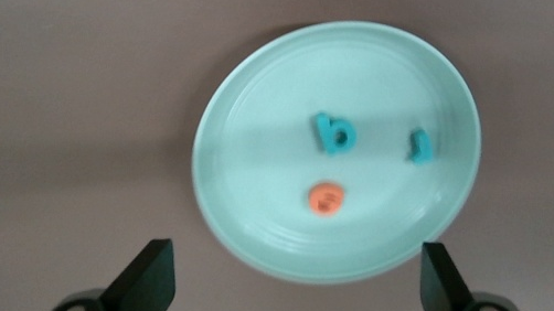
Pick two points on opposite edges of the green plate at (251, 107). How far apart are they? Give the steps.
Real size ≈ 19.7 cm
Opposite edges: (192, 152), (479, 152)
Apparent size = 479 − 192 = 287 px
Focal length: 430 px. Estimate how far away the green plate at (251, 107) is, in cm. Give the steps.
Distance = focal length × real size ÷ apparent size = 430 × 19.7 ÷ 287 = 29.5 cm
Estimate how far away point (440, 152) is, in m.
0.320
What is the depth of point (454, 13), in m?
0.295
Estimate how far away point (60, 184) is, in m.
0.294
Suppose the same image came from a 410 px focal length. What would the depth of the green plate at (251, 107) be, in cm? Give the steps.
Distance = focal length × real size ÷ apparent size = 410 × 19.7 ÷ 287 = 28.1 cm
